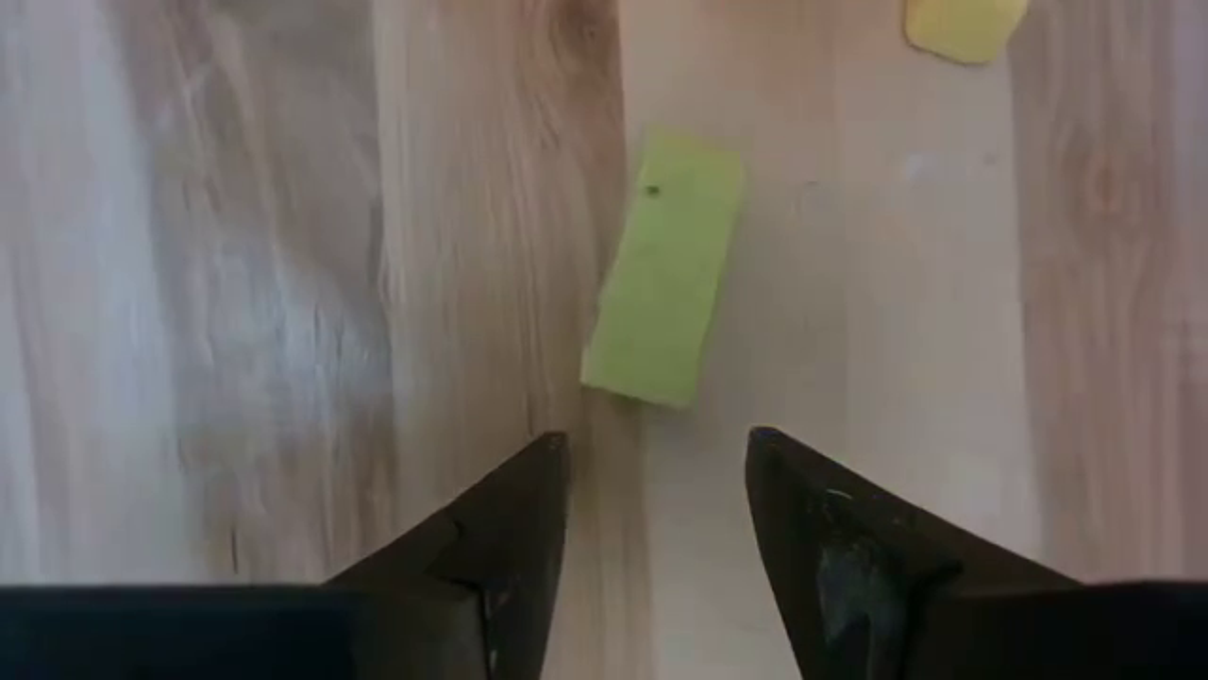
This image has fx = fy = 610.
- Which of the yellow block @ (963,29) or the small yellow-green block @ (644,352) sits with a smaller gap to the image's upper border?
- The yellow block
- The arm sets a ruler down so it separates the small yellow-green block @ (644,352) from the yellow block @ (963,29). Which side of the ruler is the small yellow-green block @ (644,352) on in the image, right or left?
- Left
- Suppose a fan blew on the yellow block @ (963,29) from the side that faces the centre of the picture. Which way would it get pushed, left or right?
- Right
